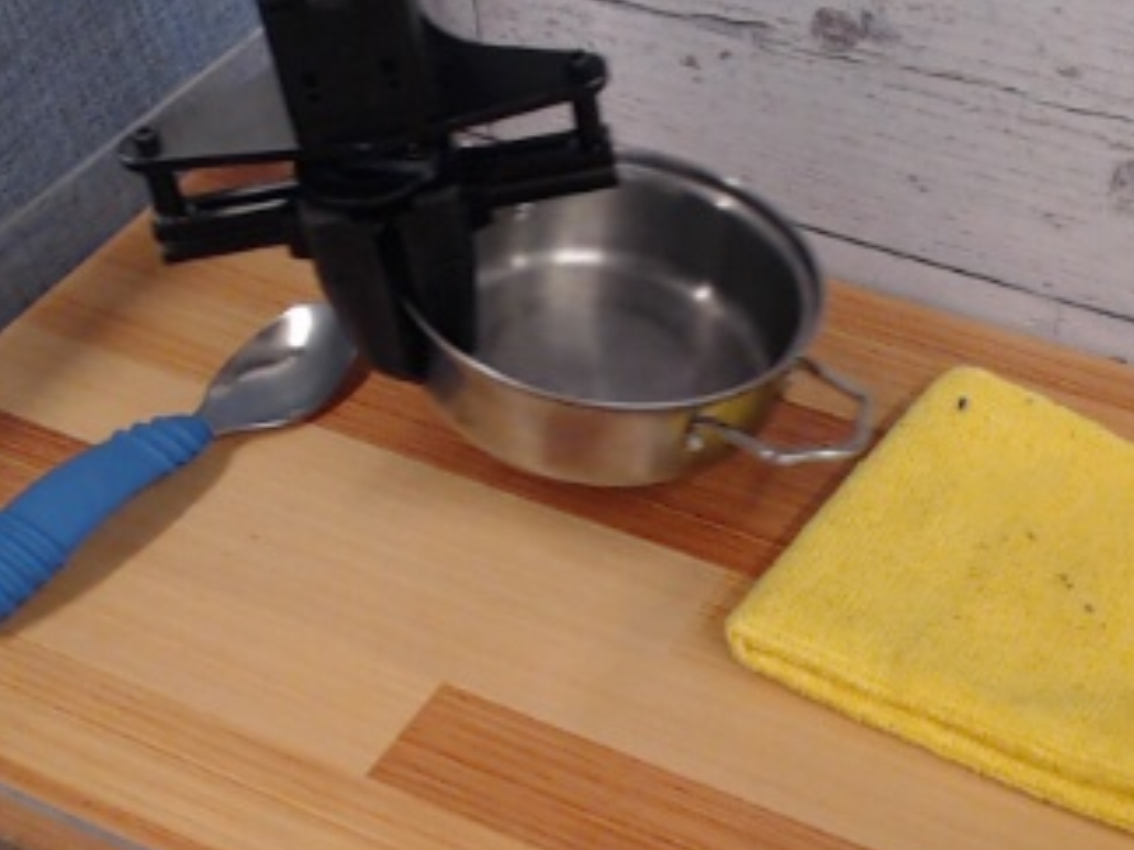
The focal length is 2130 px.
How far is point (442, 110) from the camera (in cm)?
44.3
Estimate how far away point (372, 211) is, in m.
0.46
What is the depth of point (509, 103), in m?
0.44
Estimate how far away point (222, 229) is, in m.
0.46
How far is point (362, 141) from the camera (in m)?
0.44
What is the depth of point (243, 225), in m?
0.46
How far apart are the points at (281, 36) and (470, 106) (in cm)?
4.2
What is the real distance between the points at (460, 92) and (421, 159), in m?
0.02
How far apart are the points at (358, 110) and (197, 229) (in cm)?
4.9
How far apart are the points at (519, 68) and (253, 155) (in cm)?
5.9
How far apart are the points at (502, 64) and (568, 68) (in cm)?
1.5
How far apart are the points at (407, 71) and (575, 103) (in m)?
0.04
